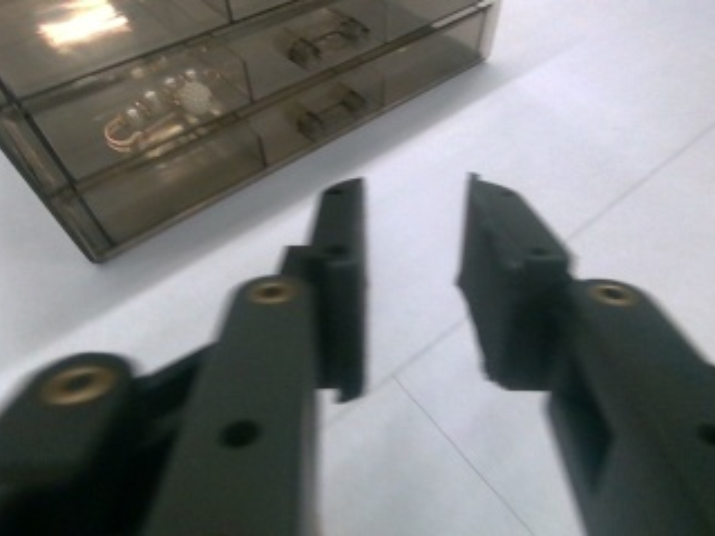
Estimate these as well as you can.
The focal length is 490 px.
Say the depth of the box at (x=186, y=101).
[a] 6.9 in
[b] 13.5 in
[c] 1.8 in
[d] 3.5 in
[a]
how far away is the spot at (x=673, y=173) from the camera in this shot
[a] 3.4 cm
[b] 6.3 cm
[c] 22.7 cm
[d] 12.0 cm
[c]
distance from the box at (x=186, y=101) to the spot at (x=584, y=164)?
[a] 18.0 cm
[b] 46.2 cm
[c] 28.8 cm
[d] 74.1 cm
[a]
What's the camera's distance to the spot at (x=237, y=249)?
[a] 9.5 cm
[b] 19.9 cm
[b]
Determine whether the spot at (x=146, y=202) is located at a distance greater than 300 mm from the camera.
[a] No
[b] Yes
[a]
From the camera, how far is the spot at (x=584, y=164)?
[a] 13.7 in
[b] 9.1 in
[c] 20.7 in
[b]
